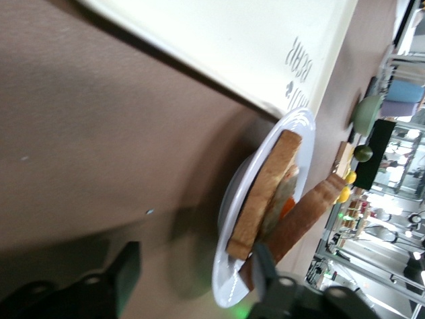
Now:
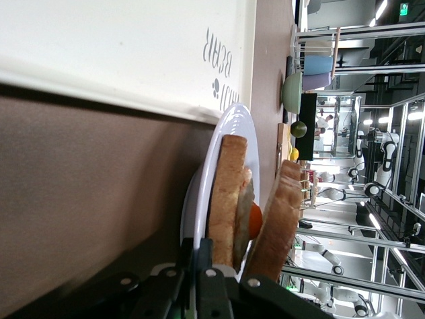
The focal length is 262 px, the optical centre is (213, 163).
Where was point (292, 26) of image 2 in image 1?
[388, 46]
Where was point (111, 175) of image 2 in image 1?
[195, 131]
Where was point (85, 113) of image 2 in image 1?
[193, 82]
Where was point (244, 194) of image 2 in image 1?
[285, 184]
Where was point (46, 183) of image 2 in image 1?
[160, 121]
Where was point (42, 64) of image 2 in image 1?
[180, 44]
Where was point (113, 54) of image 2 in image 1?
[221, 45]
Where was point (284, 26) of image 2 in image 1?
[378, 45]
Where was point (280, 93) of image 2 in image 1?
[353, 111]
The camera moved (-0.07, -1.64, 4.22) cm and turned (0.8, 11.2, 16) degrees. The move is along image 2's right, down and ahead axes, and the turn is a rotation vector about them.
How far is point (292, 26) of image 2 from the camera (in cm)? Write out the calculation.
In image 1: (388, 46)
Lens distortion: small
Corrected for the turn = (388, 46) rotated by (-0.8, -11.2, -16) degrees = (288, 28)
Parallax in x = 288 - 292 = -4 px, too small to triangulate
Depth ~ 101.6 cm
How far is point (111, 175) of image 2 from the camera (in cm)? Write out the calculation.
In image 1: (195, 131)
Lens distortion: small
Corrected for the turn = (195, 131) rotated by (-0.8, -11.2, -16) degrees = (135, 147)
Parallax in y = 147 - 175 = -28 px
Pixels from centre = 147 - 163 = -16 px
Depth = (focal length * move down - pixels from centre * move ahead) / parallax = (262 * (-1.64) - (-16) * 4.22) / (-28) = (-429.68 - (-67.52)) / (-28) = -362.16 / (-28) = 12.9 cm
